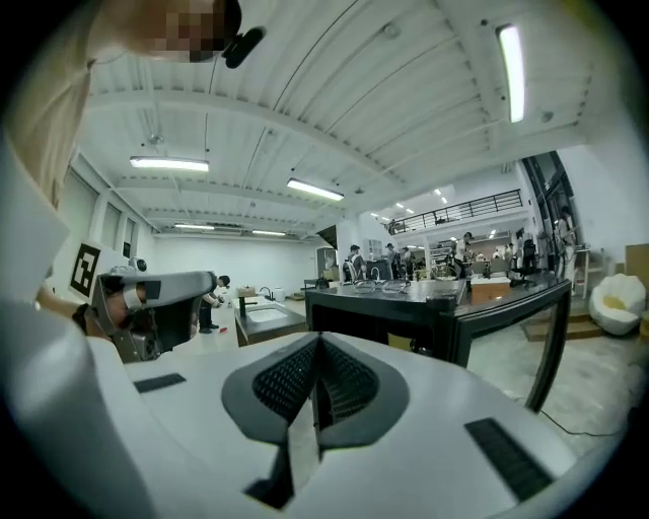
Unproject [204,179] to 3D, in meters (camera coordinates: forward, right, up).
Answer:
(2.391, -2.414, 1.542)

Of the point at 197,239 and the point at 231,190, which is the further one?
the point at 197,239

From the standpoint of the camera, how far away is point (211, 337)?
2.319m

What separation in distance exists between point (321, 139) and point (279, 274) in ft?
15.969

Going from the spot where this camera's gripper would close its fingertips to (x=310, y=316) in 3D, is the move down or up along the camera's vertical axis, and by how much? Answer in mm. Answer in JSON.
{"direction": "down", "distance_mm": 130}

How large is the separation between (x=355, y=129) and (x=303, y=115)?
71.9 cm

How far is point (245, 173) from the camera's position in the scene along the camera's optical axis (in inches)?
97.99

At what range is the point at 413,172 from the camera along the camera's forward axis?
8.707ft

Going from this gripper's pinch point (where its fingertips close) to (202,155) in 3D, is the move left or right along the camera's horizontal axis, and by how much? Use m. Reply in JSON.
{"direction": "left", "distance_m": 1.949}

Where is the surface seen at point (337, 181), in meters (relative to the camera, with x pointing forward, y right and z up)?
(3.069, 0.244, 1.606)

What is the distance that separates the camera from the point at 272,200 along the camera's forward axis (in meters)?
3.370

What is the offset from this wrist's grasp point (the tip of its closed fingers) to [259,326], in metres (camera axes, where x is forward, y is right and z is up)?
(0.882, -0.467, -0.444)

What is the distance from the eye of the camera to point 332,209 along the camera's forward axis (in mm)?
4395

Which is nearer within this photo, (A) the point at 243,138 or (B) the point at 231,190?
(A) the point at 243,138

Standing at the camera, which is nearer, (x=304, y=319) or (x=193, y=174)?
(x=304, y=319)

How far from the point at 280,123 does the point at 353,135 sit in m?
1.031

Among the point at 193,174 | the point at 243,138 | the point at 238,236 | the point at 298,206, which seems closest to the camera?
the point at 243,138

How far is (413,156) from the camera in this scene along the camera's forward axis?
2.090m

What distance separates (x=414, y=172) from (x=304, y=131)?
232.5cm

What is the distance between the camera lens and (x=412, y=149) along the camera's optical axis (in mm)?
2019

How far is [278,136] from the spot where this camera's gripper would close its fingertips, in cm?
248.6

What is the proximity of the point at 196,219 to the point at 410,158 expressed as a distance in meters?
5.536

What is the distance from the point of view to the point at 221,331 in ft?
8.591

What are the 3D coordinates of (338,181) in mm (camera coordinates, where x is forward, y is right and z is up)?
(3071, 266, 1608)

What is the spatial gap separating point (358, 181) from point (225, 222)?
4.049 meters

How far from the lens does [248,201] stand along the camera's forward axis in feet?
11.820

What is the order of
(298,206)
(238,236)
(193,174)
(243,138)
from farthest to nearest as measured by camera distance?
(238,236), (298,206), (193,174), (243,138)
